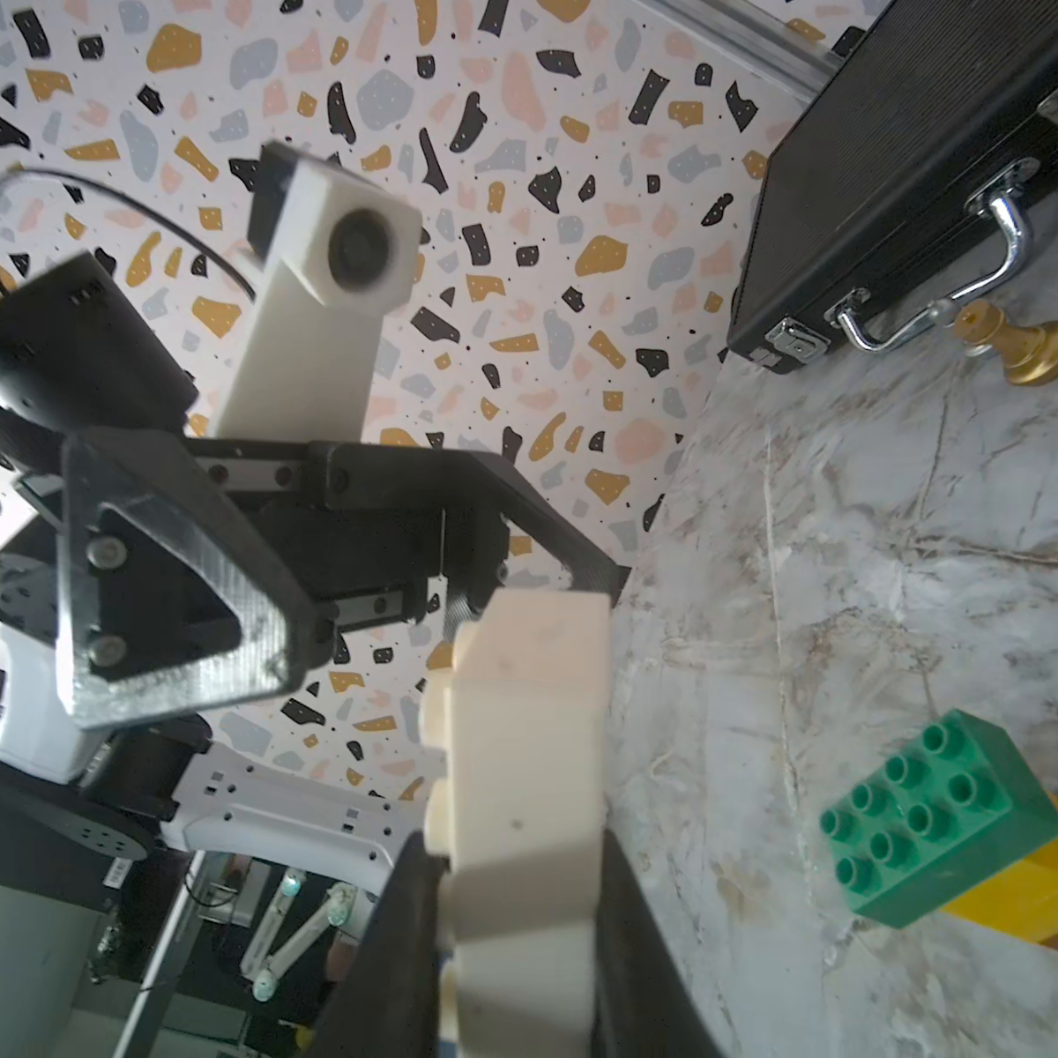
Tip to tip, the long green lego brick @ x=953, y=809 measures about seven centimetres.
